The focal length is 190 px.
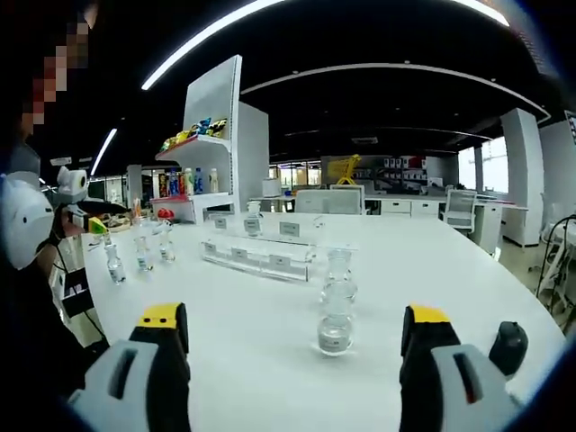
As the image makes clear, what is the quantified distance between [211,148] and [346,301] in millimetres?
1320

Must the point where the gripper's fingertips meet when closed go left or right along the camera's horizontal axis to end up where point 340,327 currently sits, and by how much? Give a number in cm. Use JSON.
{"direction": "right", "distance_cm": 3.8}

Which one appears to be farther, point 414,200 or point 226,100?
point 414,200

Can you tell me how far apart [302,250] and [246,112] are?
139.89 inches

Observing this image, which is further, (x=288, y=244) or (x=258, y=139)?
(x=258, y=139)

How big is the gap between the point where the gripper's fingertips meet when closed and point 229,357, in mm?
162

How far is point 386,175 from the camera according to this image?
467.8cm

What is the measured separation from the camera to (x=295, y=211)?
1370mm

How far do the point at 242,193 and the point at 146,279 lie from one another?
2965 millimetres

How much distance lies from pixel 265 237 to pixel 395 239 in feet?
1.51

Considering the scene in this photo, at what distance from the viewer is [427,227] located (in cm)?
74.6

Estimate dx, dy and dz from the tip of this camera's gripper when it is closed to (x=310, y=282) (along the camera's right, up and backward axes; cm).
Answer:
(2.1, -8.2, -25.3)

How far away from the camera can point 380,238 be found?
2.098 ft

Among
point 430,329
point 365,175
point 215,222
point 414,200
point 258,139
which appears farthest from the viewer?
point 365,175

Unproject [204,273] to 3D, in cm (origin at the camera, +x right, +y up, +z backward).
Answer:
(-22.5, -14.0, -41.8)

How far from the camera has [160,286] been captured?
0.33 m

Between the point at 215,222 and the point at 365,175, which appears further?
the point at 365,175

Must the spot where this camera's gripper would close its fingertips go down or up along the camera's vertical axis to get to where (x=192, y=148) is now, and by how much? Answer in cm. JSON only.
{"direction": "up", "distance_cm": 53.5}

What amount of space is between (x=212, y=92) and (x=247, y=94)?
2.39m

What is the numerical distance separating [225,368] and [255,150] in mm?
3672

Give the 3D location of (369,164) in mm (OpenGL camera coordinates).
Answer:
(2046, 1454, -4854)

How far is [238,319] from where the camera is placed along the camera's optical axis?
25.8cm

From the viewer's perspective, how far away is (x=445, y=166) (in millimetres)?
3806

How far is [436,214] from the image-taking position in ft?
6.41

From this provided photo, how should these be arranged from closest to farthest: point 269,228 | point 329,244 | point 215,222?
point 269,228 → point 215,222 → point 329,244

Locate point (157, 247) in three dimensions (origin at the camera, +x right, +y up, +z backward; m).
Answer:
(-0.538, -0.122, -0.588)

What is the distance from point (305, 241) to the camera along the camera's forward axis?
1.384 feet
